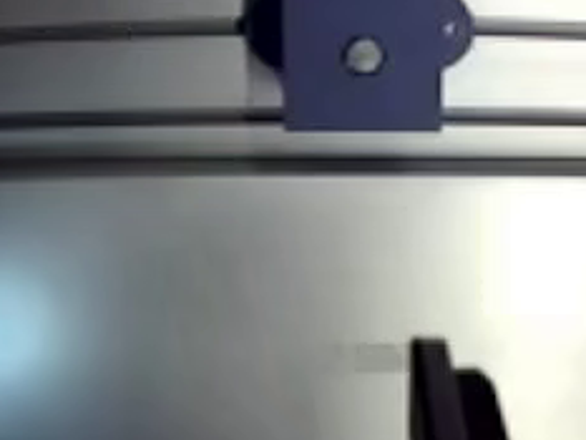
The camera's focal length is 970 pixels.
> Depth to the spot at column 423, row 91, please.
~44.4 centimetres
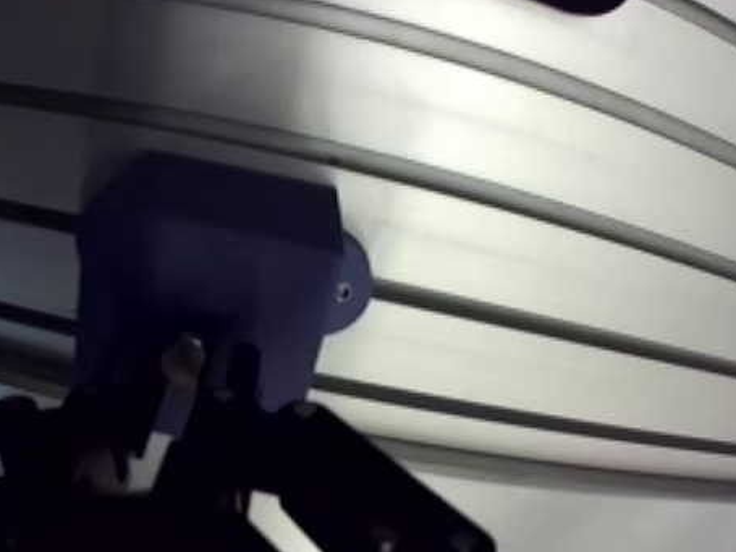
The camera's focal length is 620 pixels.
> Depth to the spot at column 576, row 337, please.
~27.4 centimetres
